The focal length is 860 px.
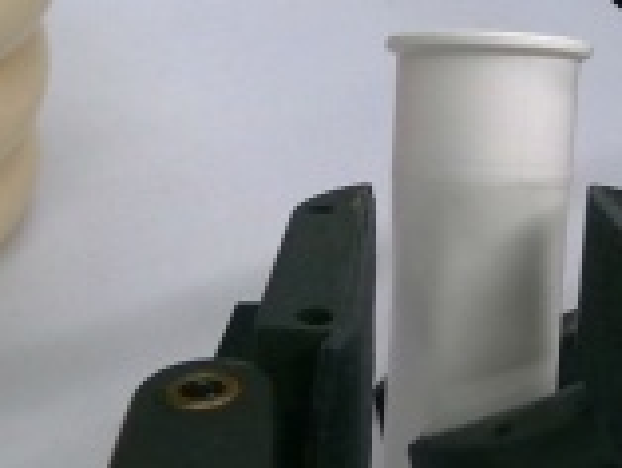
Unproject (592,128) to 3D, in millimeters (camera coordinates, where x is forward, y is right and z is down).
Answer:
(382, 129, -48)

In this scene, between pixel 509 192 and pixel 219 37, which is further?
pixel 219 37

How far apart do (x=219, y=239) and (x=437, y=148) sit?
7.06 inches

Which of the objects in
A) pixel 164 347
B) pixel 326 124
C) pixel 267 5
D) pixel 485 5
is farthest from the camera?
pixel 485 5

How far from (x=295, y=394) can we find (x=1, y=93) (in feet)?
0.474

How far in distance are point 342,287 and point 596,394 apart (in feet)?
0.109

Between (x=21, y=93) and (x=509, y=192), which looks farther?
(x=21, y=93)

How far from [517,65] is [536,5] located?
0.376 m

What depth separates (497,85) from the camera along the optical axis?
0.313 ft

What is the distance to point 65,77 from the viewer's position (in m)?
0.298

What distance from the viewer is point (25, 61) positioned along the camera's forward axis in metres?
0.203

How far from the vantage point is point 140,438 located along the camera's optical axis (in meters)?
0.066

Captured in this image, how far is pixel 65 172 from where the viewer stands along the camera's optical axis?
0.270 m

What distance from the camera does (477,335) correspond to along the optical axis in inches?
3.90

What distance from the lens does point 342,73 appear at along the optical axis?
350 millimetres

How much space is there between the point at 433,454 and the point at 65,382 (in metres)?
0.143

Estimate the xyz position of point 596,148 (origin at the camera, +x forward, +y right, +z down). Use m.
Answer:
(0.373, 0.128, -0.038)

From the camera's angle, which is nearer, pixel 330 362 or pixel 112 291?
pixel 330 362

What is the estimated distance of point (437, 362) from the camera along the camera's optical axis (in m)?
0.101

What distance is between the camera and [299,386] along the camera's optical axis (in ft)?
0.250

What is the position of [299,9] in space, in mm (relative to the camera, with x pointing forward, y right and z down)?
(370, -4, -95)

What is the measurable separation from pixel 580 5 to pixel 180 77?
252mm

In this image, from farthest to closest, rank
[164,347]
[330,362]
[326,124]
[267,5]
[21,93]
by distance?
[267,5]
[326,124]
[164,347]
[21,93]
[330,362]
